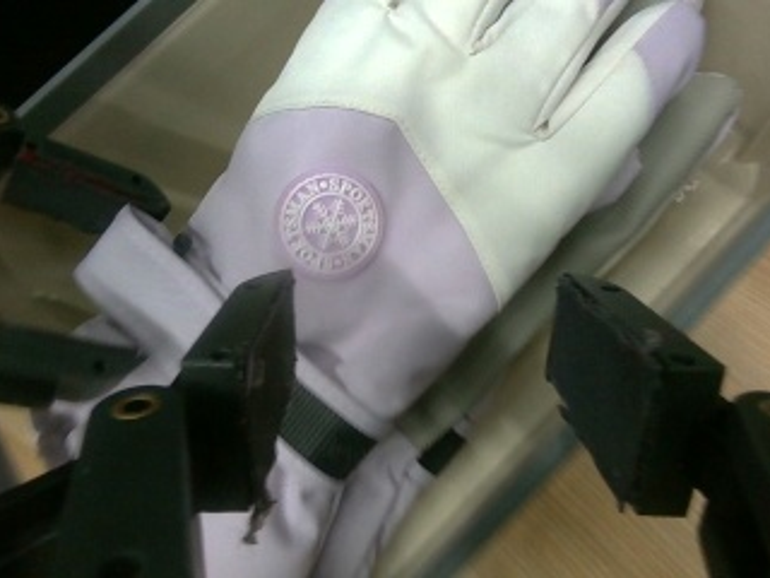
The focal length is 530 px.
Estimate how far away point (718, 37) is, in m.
0.179
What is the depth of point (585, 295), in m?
0.089
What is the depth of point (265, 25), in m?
0.209
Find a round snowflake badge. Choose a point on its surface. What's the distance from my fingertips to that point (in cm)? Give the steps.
Where the fingertips would meet: at (413, 319), depth ~ 11.2 cm
Round snowflake badge: at (330, 225), depth ~ 14.4 cm
Forward = object depth - fingertip depth = 14.4 - 11.2 = 3.2 cm
Right of the fingertips ~ -2.0 cm
Down from the fingertips ~ -2.4 cm
Total distance = sqrt(forward**2 + right**2 + down**2) = sqrt(3.2**2 + (-2.0)**2 + (-2.4)**2) = 4.5 cm
